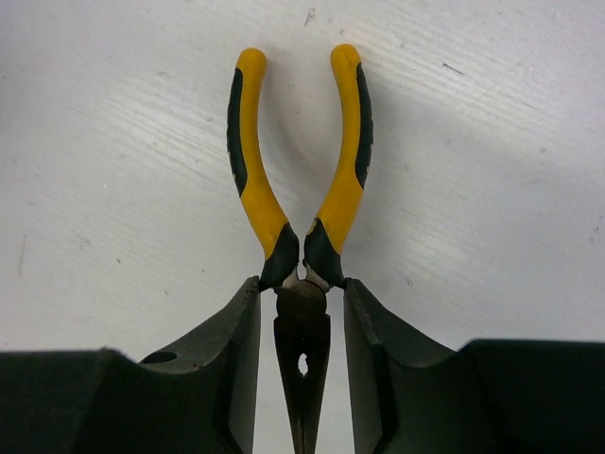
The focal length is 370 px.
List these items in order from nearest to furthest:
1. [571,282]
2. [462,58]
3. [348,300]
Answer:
[348,300] → [462,58] → [571,282]

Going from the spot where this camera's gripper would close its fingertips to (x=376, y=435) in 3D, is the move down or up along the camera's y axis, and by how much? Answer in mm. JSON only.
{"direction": "down", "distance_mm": 20}

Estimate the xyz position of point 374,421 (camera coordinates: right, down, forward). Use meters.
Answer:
(0.014, 0.041, 0.079)

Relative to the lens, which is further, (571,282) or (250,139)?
(571,282)

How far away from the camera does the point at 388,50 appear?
0.501ft

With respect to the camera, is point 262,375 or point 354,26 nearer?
point 354,26

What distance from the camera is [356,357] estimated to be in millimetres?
106

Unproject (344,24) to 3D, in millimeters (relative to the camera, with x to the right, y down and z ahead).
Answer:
(15, -84, 152)

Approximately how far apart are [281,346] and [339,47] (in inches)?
4.62

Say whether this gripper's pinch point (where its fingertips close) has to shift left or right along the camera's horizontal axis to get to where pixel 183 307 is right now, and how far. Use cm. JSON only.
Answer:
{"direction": "left", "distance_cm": 6.8}

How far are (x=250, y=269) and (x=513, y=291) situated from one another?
0.132 m

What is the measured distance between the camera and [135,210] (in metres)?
0.195

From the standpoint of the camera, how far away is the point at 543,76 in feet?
0.484

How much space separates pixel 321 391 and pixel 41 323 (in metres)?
0.199

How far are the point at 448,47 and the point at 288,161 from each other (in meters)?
0.082

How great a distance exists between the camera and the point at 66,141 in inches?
7.39

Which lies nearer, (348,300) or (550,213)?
(348,300)

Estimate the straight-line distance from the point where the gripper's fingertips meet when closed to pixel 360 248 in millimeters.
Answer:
47

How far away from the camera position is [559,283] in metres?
0.175

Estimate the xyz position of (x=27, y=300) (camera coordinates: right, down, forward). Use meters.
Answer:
(-0.173, 0.044, 0.228)

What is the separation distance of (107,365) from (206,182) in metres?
0.152

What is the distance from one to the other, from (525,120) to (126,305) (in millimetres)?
226

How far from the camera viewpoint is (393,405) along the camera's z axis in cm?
6.2

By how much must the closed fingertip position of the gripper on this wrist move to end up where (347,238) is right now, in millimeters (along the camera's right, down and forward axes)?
(22, -19, 34)

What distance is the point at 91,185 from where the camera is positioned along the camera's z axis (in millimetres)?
194

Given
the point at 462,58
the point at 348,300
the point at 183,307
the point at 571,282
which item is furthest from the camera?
the point at 183,307

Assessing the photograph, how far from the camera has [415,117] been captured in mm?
160
